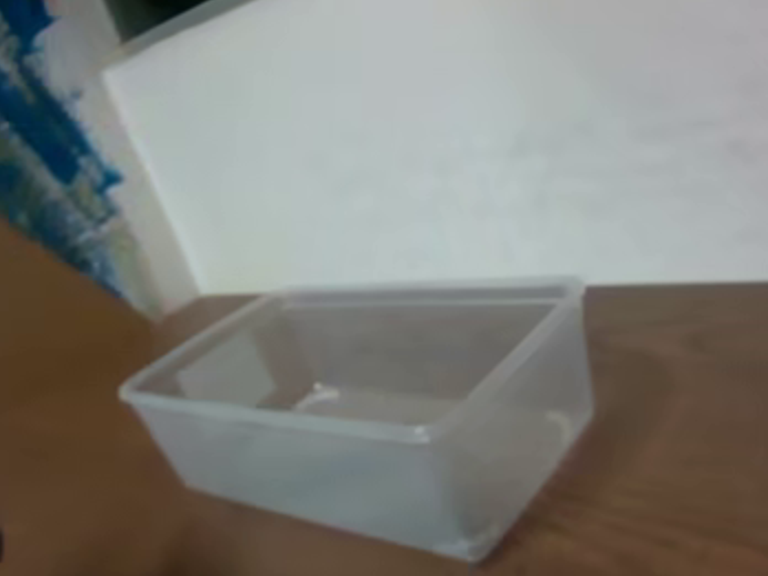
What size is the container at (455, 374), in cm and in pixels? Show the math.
Physical size ≈ 31.4 cm
Opposite edges: (152, 433), (589, 417)
Size in the image = √((589 - 152)² + (433 - 417)²) = 437 px
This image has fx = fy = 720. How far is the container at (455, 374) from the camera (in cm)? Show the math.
Distance = focal length · physical size / size in the image = 720 · 31.4 / 437 = 51.7 cm
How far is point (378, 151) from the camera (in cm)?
75.7
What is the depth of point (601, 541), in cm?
38.5
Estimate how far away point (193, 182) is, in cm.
98.2
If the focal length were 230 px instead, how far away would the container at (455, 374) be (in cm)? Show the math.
Distance = focal length · physical size / size in the image = 230 · 31.4 / 437 = 16.5 cm
